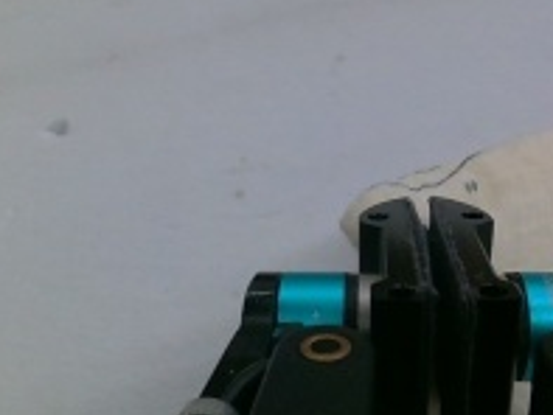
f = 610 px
which is nearer, pixel 537,298 or pixel 49,234
Answer in a sentence.
Answer:
That's pixel 537,298.
Ranking pixel 394,116 and pixel 211,242 by distance from the camera, which comes out farther? Answer in a sentence.
Answer:
My answer is pixel 394,116.
Give the depth of pixel 4,197 relative to the camera. Answer in a sentence.
Answer:
That's 164 millimetres.
